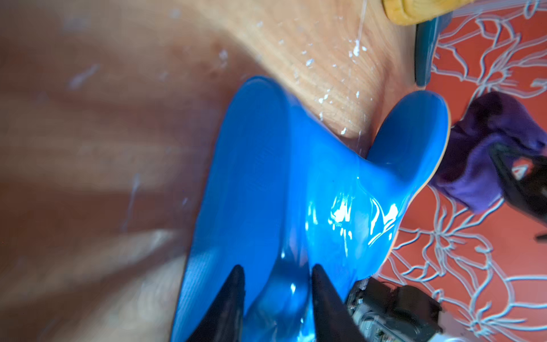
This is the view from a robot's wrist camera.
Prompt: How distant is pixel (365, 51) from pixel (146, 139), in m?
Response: 0.225m

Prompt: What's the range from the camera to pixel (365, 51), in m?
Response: 0.207m

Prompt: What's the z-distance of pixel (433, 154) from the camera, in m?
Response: 0.215m

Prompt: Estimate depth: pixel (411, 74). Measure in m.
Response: 0.398m

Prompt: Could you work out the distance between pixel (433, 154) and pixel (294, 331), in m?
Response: 0.228m

